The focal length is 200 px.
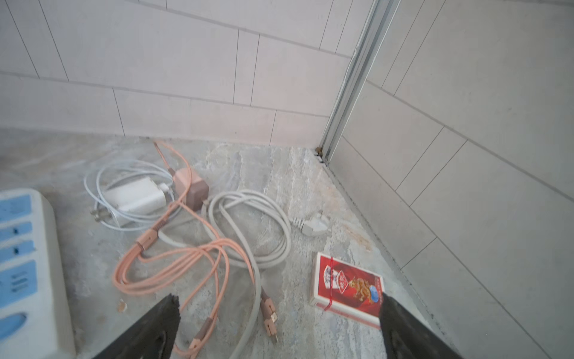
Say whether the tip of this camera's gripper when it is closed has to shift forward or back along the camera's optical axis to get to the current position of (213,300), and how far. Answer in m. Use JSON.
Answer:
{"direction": "forward", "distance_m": 0.123}

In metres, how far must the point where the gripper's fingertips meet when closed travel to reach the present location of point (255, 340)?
0.138

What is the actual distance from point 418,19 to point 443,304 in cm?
42.4

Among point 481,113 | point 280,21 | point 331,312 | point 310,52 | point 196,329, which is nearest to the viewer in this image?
point 196,329

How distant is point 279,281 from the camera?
0.249m

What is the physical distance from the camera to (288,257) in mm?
277

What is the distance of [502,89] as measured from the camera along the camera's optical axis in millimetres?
242

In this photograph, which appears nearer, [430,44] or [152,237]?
[152,237]

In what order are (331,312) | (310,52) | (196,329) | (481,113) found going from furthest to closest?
(310,52)
(481,113)
(331,312)
(196,329)

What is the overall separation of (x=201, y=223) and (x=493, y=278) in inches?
15.06

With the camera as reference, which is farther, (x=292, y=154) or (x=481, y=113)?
(x=292, y=154)

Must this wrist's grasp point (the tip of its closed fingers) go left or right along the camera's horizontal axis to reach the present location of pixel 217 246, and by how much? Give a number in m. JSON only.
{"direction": "left", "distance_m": 0.064}

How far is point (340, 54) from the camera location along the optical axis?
0.425 metres

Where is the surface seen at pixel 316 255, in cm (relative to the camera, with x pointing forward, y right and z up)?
(26.8, 5.3, -7.8)

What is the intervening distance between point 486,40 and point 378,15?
19.3 centimetres

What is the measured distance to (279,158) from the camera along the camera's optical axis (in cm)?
45.2

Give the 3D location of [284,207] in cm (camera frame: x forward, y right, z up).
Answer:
(34.7, 1.4, -2.3)

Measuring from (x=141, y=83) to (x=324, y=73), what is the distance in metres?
0.363

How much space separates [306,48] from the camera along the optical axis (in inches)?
15.78

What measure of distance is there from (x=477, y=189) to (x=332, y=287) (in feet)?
0.746

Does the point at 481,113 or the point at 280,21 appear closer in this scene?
the point at 481,113

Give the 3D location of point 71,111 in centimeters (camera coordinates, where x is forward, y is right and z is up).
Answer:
(36.5, -37.1, 14.1)

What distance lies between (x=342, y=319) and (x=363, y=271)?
6.2 cm

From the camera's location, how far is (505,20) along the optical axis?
24.0 cm

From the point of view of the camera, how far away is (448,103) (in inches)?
11.55

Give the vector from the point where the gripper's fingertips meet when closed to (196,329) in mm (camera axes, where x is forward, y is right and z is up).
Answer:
(102, -76, -74)

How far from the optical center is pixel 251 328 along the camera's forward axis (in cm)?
19.6
